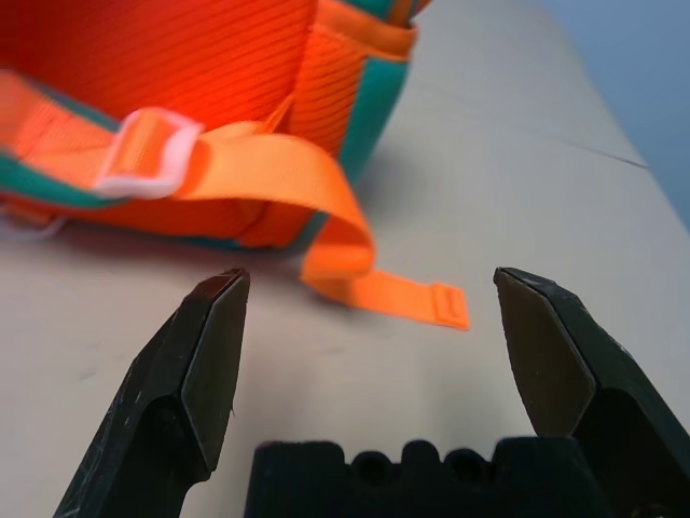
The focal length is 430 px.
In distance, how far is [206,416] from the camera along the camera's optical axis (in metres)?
0.085

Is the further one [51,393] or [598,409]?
[51,393]

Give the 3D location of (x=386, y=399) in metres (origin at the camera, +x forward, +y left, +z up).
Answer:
(0.167, -0.019, -0.055)

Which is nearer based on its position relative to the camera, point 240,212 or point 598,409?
point 598,409

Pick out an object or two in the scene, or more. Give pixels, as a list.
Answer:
- orange strap (322, 204)

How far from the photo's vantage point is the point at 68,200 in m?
0.140

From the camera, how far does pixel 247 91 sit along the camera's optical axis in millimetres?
154

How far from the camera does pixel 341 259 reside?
15.3 centimetres

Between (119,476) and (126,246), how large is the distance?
145mm

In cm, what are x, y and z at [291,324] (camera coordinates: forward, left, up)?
(18.1, 2.0, -2.8)

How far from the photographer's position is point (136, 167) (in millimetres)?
137

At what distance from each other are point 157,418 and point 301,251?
14.5 centimetres

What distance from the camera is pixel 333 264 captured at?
154 millimetres

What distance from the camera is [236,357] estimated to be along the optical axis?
4.31 inches

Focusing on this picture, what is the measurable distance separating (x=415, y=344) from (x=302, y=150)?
99 mm

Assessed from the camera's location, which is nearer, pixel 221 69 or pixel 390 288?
pixel 221 69

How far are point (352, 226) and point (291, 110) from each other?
0.050 metres

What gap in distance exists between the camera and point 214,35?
0.145 m
